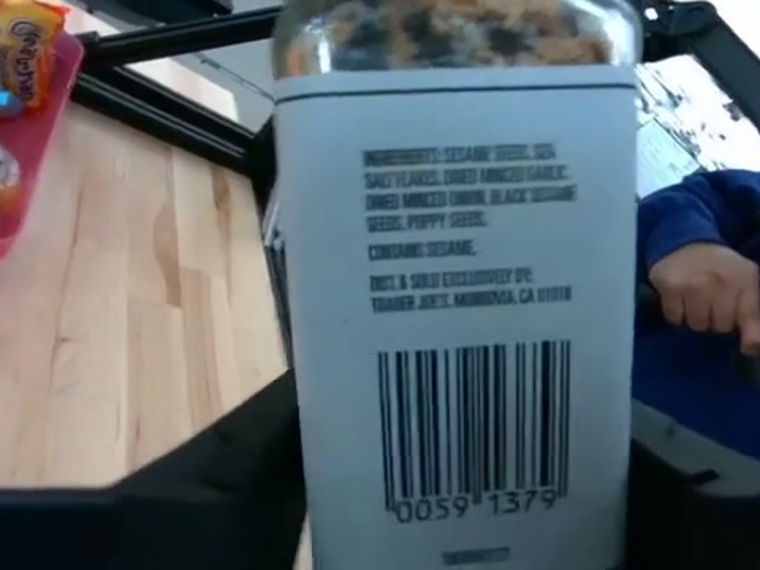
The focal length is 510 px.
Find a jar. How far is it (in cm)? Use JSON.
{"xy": [455, 192], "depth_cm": 6.1}
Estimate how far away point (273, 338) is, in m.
0.47
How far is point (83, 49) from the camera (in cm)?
45.1
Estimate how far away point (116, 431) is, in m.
0.32
